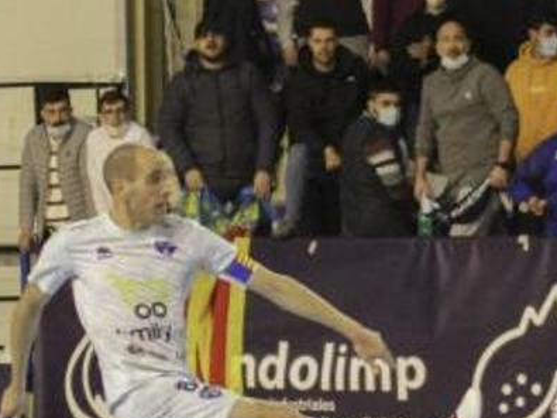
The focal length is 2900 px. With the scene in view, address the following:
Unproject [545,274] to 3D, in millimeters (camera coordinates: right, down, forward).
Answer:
(2238, 551, 24332)

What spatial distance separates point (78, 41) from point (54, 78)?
45cm

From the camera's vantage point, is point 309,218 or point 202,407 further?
point 309,218

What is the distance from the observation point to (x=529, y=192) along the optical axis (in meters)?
24.5

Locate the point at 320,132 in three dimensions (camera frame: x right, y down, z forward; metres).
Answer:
(0.37, -0.67, 25.42)

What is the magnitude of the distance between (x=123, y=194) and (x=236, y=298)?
39.4 ft

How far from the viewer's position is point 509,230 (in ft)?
81.8

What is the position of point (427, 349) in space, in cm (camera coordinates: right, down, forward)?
(128, 120, 2480)

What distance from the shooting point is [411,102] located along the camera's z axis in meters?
25.4

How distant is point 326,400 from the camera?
25.0 meters

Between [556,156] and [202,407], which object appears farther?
[556,156]

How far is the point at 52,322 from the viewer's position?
2670 centimetres

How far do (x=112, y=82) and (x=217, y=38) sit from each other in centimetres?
404

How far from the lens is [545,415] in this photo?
954 inches

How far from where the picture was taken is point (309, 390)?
25.1 metres

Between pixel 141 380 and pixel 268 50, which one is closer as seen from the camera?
pixel 141 380

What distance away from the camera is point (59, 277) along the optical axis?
541 inches

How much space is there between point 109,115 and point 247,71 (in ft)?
4.43

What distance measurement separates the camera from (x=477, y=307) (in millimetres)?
24639

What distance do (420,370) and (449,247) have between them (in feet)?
3.53

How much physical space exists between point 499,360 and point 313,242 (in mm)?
2003
